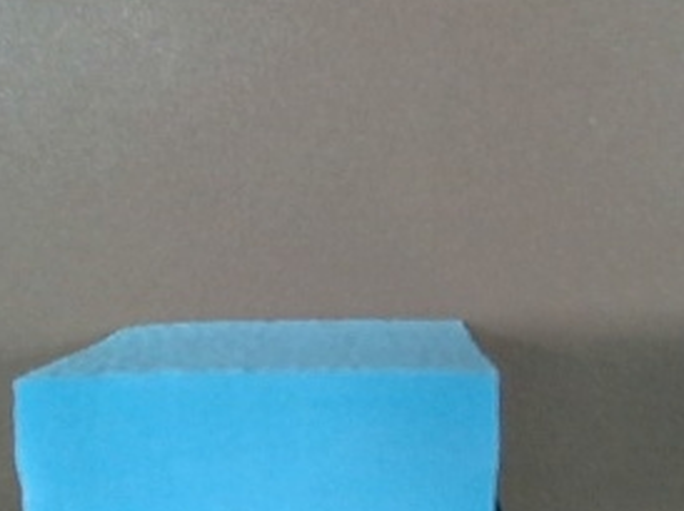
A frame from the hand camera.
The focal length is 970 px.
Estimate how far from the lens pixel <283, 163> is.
17.2 centimeters
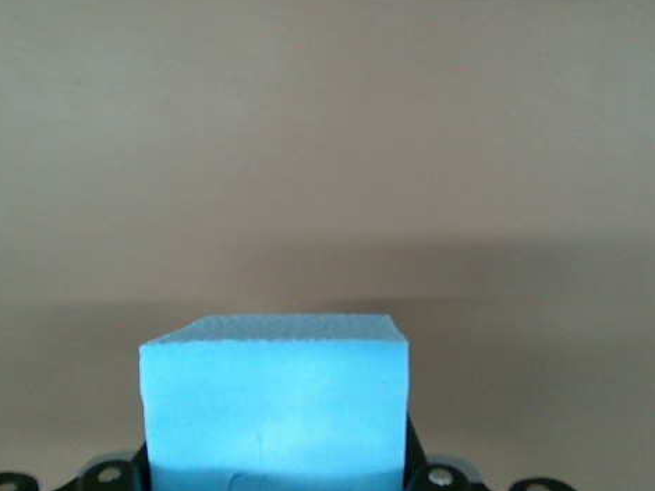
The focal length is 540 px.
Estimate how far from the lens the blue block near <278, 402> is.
11.1 centimeters
